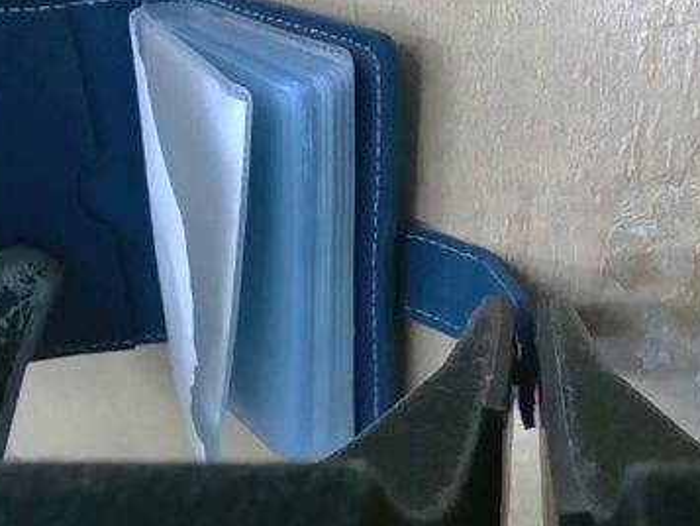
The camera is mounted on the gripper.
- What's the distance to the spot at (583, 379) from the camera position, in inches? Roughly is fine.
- 4 inches.
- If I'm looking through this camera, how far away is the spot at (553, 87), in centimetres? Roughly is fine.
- 15 centimetres.
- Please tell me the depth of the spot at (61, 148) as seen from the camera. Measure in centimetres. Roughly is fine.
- 22 centimetres.
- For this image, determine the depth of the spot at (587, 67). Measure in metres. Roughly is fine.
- 0.14 metres.
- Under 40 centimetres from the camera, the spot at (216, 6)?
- Yes.
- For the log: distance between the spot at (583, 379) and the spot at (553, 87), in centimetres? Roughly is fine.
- 7 centimetres.
